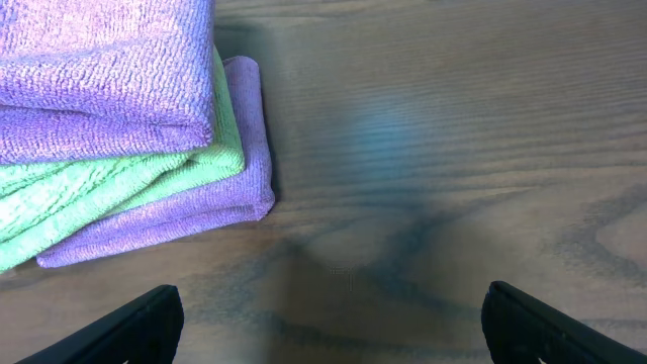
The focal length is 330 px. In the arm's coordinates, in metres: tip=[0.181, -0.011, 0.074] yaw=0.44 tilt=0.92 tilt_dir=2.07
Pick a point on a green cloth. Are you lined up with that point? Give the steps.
Green cloth: pixel (59, 195)
Spot straight below the gripper: (336, 320)
Error right in the image ≈ -0.130 m
Error up in the image ≈ 0.051 m
Image right, in the arm's axes = (cos(yaw), sin(yaw)) = (cos(0.44), sin(0.44)) = (0.905, 0.426)
Image up, in the arm's axes = (-sin(yaw), cos(yaw)) = (-0.426, 0.905)
Move = error right * image right + error up * image up = -0.130 * (0.905, 0.426) + 0.051 * (-0.426, 0.905) = (-0.139, -0.009) m
Goal = tip + move = (0.181, -0.011) + (-0.139, -0.009) = (0.042, -0.020) m
Length of the move = sqrt((-0.139)^2 + (-0.009)^2) = 0.139 m
Lined up (within 0.02 m)? 0.139 >= 0.02, so no
